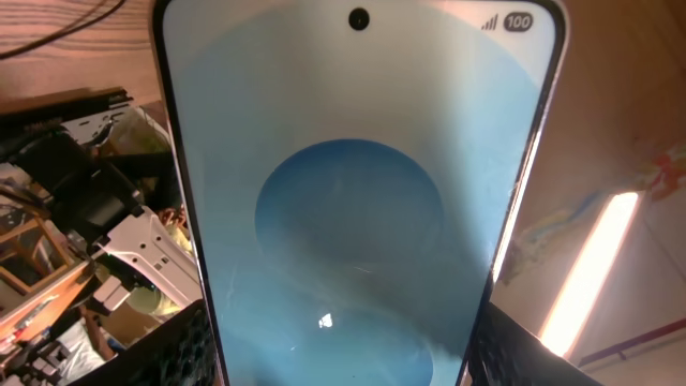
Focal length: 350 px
What is the distance between the camera and the spot at pixel (92, 359)? Answer in inches. A rough figure will do.
Answer:
67
distance camera the spot at pixel (417, 345)
Answer in inches. A rough figure will do.
Answer:
4
Okay, the spot at pixel (157, 283) versus the spot at pixel (59, 371): which one's closer to the camera?
Answer:
spot at pixel (157, 283)
What's the distance from my viewpoint to the spot at pixel (414, 344)? Answer in inches. A rough figure will do.
Answer:
4
